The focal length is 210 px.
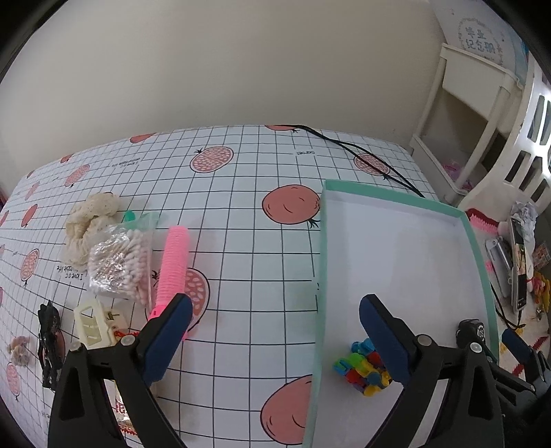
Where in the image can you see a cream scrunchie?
[91,221]

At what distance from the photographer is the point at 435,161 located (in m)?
0.335

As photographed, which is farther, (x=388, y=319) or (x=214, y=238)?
(x=214, y=238)

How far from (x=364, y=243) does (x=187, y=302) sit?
18.3cm

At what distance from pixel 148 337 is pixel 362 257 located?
19.7 centimetres

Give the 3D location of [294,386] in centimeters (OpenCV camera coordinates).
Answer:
(1.6, 11.8, 13.6)

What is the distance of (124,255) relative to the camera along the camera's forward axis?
0.156m

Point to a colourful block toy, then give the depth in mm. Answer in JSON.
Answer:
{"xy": [362, 369], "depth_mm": 115}

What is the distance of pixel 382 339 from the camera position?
78mm

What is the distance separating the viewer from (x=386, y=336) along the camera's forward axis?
0.074 m

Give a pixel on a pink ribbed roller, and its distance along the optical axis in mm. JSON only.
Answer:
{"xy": [174, 262], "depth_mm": 168}

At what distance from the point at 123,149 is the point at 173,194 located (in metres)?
0.226

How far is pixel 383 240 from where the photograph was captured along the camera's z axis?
0.709 ft

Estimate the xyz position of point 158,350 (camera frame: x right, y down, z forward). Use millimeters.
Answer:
(-46, 45, 66)

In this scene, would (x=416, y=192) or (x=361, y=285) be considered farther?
(x=416, y=192)

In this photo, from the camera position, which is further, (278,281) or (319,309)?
(278,281)

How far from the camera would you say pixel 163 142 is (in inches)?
12.80

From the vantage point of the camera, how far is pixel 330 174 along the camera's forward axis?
0.925 ft

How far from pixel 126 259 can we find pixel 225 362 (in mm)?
124

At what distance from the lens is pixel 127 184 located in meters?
0.260
